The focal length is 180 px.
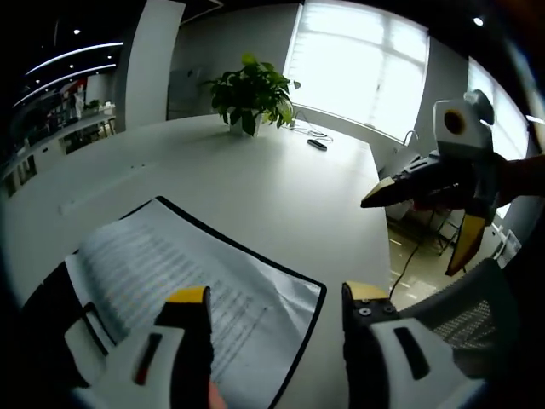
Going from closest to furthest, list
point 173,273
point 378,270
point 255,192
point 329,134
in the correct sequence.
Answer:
point 173,273, point 378,270, point 255,192, point 329,134

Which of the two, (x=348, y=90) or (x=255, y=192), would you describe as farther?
(x=348, y=90)

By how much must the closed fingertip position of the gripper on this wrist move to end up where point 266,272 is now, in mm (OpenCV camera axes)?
(-13, 18, 78)

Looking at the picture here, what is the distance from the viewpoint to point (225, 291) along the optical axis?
0.539 ft

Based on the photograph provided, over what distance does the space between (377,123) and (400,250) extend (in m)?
1.503

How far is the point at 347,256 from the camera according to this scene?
0.830 feet

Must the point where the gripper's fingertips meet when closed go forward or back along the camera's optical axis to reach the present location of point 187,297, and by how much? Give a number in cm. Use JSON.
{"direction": "back", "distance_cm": 3.4}

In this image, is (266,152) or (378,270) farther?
(266,152)

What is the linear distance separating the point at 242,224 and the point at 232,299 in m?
0.131

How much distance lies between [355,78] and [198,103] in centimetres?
245.1

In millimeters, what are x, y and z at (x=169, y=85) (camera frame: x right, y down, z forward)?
(-1972, -2196, 2347)

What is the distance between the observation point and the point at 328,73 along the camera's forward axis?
1.753 metres

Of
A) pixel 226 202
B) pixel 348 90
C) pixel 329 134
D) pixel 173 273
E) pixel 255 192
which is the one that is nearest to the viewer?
pixel 173 273

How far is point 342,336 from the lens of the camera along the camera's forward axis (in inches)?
5.76

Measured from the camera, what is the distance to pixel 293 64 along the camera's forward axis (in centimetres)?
183.9

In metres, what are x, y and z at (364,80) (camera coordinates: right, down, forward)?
(1.078, -1.512, 1.613)

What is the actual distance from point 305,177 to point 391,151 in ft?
6.487

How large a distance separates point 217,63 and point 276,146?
8.807 ft

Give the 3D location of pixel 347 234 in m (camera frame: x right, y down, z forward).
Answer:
(0.128, 0.054, 0.298)

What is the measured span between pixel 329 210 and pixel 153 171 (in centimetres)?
41.2

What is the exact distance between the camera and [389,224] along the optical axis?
1915 mm

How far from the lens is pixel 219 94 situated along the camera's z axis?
614 mm

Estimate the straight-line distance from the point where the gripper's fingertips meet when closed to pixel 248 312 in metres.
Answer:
0.065

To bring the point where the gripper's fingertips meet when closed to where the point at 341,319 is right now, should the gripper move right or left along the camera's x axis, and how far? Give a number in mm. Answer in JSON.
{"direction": "right", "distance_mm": 72}

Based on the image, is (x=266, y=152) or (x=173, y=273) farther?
(x=266, y=152)

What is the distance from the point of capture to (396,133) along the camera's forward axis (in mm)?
1733

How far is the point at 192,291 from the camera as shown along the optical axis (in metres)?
0.089
